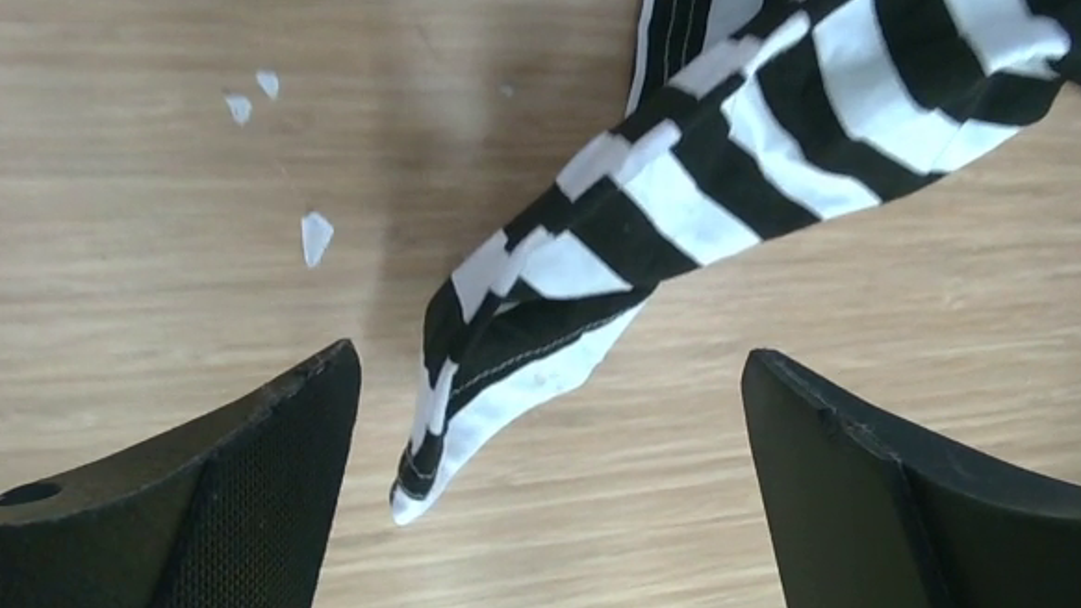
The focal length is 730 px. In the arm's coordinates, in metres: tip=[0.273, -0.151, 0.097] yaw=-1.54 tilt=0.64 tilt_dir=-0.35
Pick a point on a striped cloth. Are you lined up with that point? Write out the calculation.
Striped cloth: pixel (813, 12)
Going straight down, the gripper lands at: (484, 256)
Offset right in the image ~ 0.062 m
Offset up in the image ~ 0.070 m
Image right, in the arm's axes = (cos(yaw), sin(yaw)) = (cos(-1.54), sin(-1.54)) = (0.031, -1.000)
Image up, in the arm's axes = (-sin(yaw), cos(yaw)) = (1.000, 0.031)
Move = offset right * image right + offset up * image up = 0.062 * (0.031, -1.000) + 0.070 * (1.000, 0.031) = (0.072, -0.060) m
New position = tip + move = (0.273, -0.151) + (0.072, -0.060) = (0.345, -0.211) m
Length of the move = sqrt(0.072**2 + (-0.060)**2) = 0.094 m
Lined up (within 0.02 m)? 0.094 >= 0.02, so no
